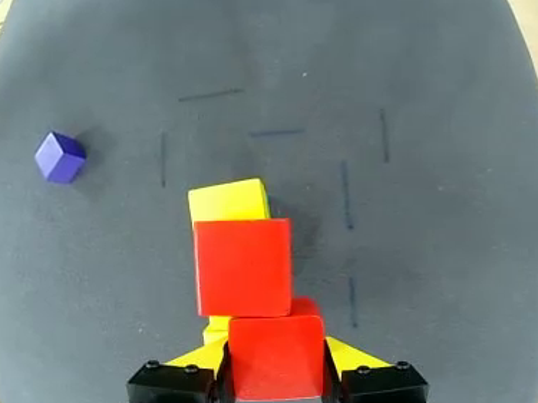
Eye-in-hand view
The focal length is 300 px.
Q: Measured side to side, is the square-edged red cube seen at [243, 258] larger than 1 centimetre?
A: Yes.
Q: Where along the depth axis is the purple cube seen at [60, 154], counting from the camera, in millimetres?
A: 181 millimetres or so.
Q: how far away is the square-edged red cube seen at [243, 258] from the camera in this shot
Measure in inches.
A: The square-edged red cube seen at [243, 258] sits about 3.5 inches away.
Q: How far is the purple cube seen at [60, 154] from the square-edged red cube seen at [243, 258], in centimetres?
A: Around 19.9 centimetres, point to point.
